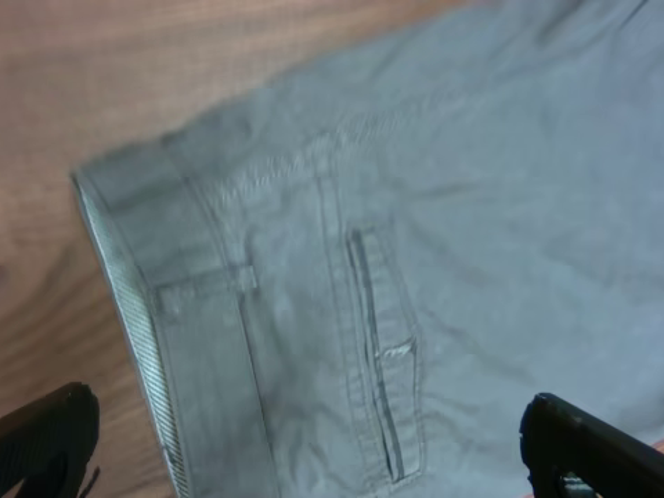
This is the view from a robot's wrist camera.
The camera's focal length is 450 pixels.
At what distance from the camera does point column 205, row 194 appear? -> 9.0 inches
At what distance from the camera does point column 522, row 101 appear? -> 11.3 inches
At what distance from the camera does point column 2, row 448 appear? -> 2.5 inches
